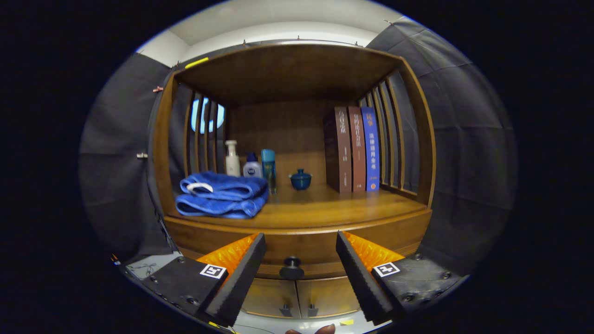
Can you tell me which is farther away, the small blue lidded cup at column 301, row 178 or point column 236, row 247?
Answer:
The small blue lidded cup at column 301, row 178.
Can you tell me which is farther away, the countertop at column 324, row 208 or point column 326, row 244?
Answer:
The countertop at column 324, row 208.
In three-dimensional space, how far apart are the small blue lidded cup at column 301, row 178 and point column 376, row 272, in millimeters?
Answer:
Roughly 387 mm.
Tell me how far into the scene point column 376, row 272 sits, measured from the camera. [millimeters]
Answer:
Roughly 62 mm.
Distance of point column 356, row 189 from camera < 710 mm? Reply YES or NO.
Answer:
YES.
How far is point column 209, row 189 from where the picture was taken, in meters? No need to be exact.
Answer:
Roughly 0.26 m.
